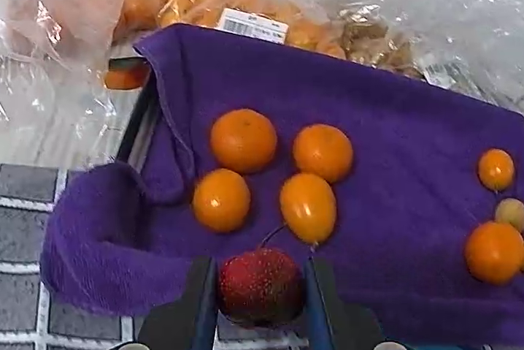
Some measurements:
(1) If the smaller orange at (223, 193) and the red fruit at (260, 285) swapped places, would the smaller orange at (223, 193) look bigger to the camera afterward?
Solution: Yes
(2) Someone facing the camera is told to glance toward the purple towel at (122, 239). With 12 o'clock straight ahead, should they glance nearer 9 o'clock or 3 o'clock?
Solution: 3 o'clock
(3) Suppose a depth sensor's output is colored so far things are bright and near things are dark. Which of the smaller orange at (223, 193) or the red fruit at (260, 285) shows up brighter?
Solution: The smaller orange
